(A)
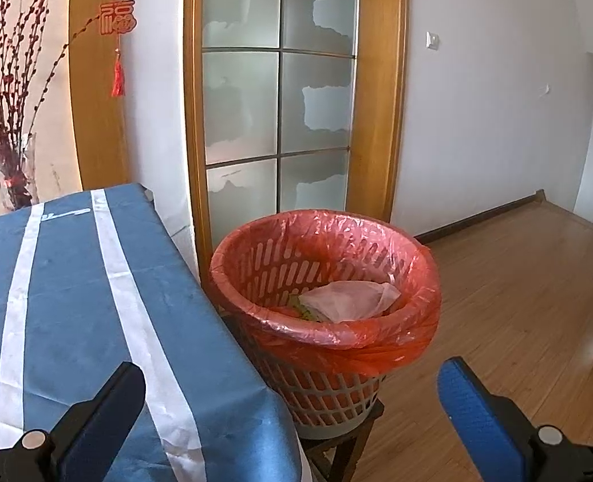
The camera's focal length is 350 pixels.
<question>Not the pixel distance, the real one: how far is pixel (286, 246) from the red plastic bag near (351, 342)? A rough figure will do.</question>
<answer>26cm</answer>
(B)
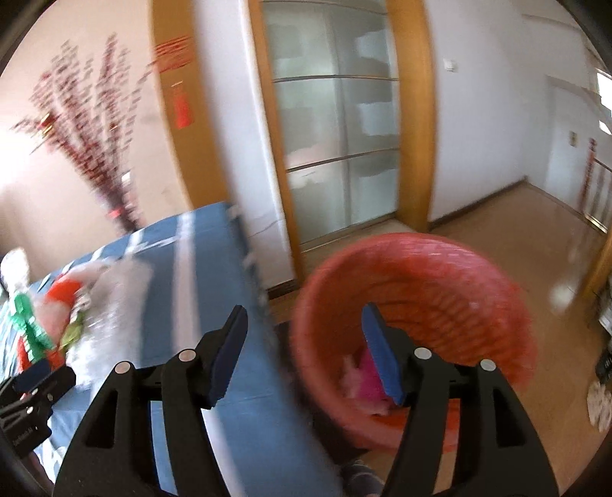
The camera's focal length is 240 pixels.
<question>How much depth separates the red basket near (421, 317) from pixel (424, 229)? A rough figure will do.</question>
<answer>114cm</answer>
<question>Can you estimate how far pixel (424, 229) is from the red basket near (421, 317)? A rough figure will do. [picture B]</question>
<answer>133cm</answer>
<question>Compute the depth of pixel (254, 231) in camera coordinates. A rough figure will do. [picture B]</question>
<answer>103cm</answer>
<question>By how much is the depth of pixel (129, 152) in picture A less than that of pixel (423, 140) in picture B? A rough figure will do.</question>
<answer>20cm</answer>
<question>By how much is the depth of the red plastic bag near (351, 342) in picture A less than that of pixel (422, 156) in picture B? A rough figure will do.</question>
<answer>95cm</answer>
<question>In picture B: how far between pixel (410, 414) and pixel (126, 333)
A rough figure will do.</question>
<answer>30cm</answer>
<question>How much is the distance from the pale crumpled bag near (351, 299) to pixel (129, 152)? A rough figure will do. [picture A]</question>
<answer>86cm</answer>
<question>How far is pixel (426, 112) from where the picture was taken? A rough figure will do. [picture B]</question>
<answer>109cm</answer>
